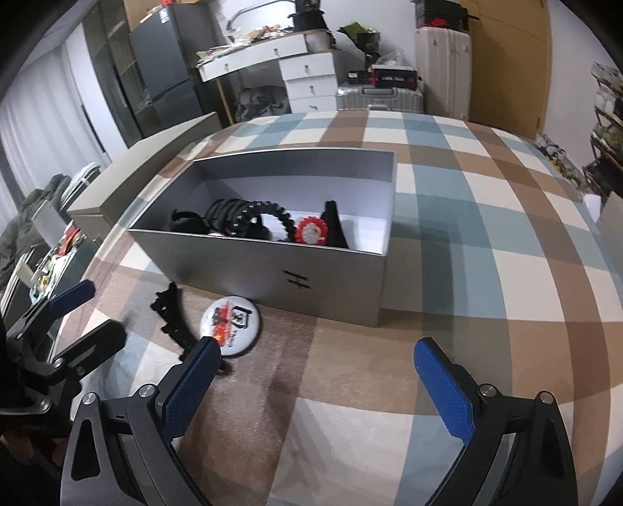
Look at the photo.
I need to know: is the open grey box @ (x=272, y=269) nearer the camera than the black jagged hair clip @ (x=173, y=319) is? Yes.
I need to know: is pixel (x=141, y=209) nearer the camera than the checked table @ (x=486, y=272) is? No.
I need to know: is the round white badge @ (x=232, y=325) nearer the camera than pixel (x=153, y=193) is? Yes.
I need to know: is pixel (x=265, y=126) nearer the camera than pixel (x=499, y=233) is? No.
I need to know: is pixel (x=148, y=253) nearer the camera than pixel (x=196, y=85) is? Yes.
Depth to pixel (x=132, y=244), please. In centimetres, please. About 23.8 centimeters.
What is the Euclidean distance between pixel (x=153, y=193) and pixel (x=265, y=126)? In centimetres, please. About 25.1 centimeters.
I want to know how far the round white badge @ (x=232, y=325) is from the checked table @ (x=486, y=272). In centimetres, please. About 18.3 centimeters.
